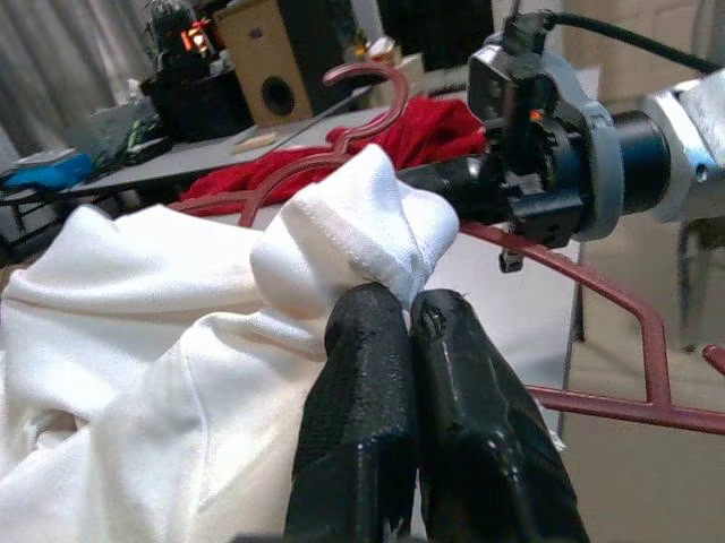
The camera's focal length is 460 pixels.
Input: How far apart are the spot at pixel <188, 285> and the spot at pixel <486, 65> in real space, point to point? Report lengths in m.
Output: About 0.169m apart.
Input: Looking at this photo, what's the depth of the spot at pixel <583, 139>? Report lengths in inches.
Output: 7.9in from the camera.
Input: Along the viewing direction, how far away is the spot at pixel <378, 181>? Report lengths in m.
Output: It's 0.101m away.
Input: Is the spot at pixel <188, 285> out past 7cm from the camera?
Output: Yes.
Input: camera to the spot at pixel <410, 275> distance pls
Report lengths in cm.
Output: Depth: 9.0cm.
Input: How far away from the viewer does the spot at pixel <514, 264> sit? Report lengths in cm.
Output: That's 24.4cm.
